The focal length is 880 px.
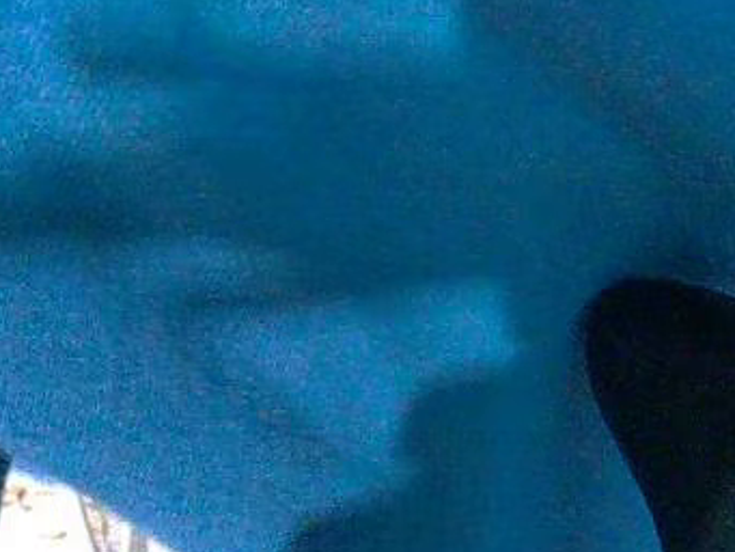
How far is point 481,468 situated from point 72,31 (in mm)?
60

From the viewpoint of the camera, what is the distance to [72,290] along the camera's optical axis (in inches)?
2.70

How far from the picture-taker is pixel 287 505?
0.085m

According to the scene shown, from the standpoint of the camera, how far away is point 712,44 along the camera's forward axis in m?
0.082

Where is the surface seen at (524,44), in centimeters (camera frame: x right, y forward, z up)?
(1.3, 7.7, 2.0)

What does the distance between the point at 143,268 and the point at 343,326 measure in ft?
0.068

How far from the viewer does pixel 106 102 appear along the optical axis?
66mm

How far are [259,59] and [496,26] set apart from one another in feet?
0.067

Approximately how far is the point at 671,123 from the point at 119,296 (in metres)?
0.053

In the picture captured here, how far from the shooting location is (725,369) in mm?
79

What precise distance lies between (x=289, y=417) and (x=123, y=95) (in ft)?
0.111

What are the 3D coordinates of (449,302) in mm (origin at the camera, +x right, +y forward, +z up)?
(8, 87, -3)

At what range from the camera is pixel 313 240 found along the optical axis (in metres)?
0.079

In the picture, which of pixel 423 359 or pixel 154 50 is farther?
pixel 423 359

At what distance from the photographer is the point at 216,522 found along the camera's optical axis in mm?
83

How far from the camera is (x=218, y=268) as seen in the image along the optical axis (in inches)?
2.95

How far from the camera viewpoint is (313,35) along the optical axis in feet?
0.234

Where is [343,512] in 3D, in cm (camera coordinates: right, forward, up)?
(-0.2, 8.8, -2.3)

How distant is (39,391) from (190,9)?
0.033 meters
